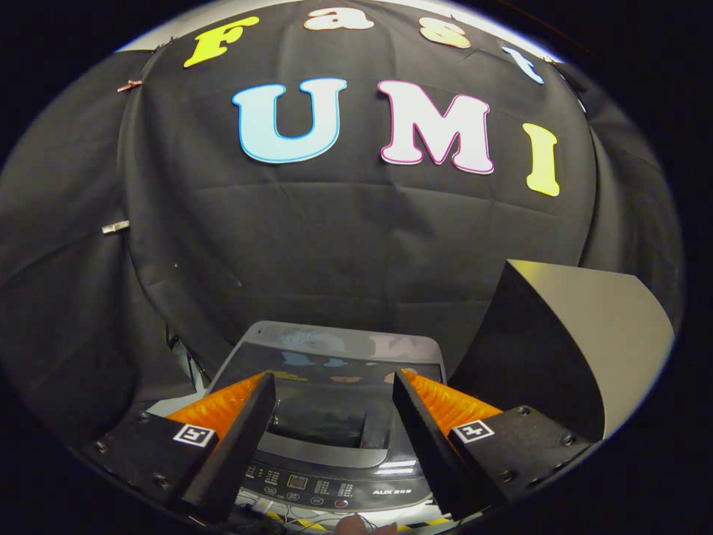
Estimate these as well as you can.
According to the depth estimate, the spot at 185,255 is 52.9cm from the camera.
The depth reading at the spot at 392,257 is 55.2cm.
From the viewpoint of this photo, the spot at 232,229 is 50.6cm away.
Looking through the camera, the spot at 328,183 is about 47.8cm away.
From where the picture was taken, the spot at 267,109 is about 39.6cm away.
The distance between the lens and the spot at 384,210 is 50.7cm.
